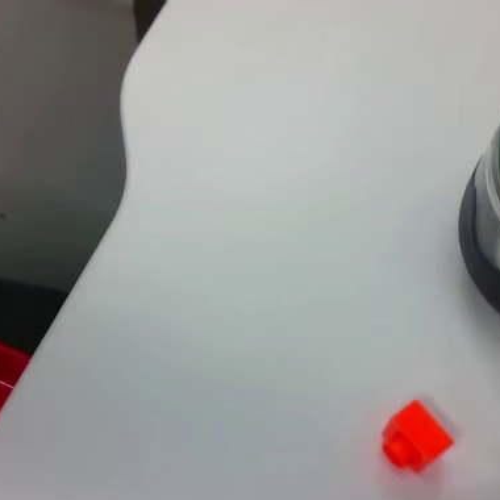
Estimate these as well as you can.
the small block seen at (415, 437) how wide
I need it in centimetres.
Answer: Roughly 1.8 centimeters.
